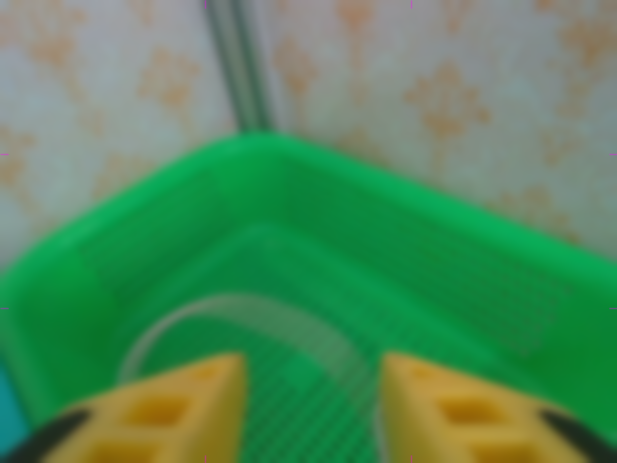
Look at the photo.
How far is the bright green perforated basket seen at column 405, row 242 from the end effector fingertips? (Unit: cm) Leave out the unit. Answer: 20.8
